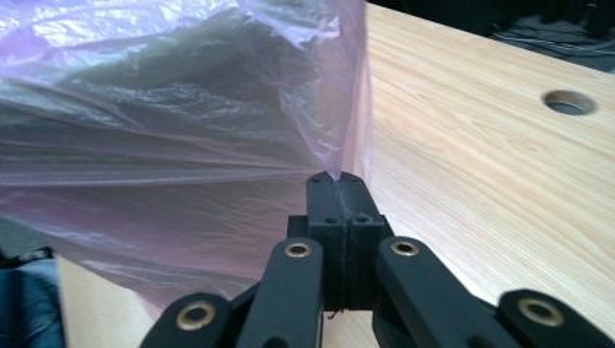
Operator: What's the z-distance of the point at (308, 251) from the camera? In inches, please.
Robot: Its depth is about 2.7 in.
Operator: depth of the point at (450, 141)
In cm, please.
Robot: Close to 32.8 cm.
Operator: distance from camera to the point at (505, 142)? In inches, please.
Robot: I'd estimate 12.5 in.
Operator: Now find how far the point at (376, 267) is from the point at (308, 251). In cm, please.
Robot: ~1.7 cm
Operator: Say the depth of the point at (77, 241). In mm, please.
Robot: Close to 146 mm.
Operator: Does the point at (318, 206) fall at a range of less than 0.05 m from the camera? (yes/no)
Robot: no
